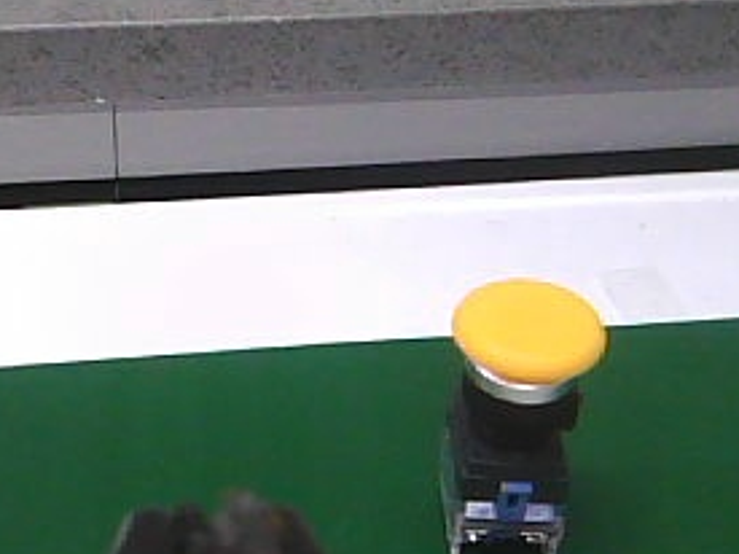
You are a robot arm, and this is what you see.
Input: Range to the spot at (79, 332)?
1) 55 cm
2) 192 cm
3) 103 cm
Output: 1
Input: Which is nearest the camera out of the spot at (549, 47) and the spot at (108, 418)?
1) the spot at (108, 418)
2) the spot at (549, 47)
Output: 1
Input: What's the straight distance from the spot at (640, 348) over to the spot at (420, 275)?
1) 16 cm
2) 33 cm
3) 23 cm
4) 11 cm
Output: 1
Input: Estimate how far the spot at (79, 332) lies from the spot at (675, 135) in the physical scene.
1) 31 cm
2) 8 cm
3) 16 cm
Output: 1
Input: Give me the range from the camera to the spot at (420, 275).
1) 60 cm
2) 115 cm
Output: 1
